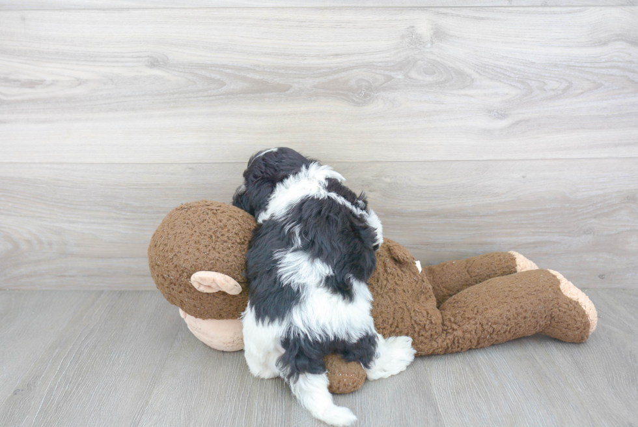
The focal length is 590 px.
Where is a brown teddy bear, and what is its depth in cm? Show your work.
Location: (396, 291)
Edge pixels: (148, 262), (594, 317)
Span in the image = √((594 - 148)² + (317 - 262)²) = 449 px
Physical span ≈ 55.0 cm
Depth = focal length · physical span / span in the image = 590 · 55.0 / 449 = 72.3 cm
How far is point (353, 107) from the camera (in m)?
0.824
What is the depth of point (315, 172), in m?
0.703
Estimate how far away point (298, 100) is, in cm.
82.2
